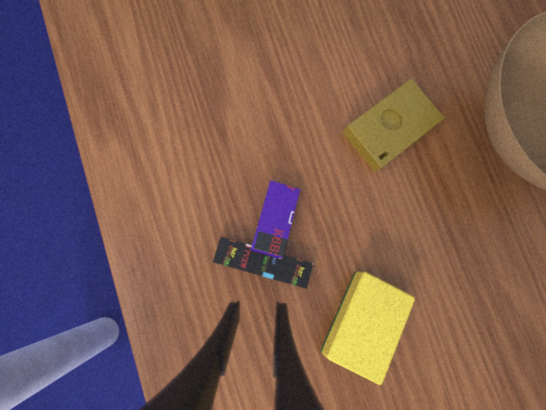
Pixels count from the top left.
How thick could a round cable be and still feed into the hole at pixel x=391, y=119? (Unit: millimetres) 32
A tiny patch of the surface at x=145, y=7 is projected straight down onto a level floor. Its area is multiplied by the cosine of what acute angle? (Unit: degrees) 0
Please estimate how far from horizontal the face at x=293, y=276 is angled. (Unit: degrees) 0
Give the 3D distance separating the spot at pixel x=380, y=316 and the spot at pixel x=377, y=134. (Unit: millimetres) 240
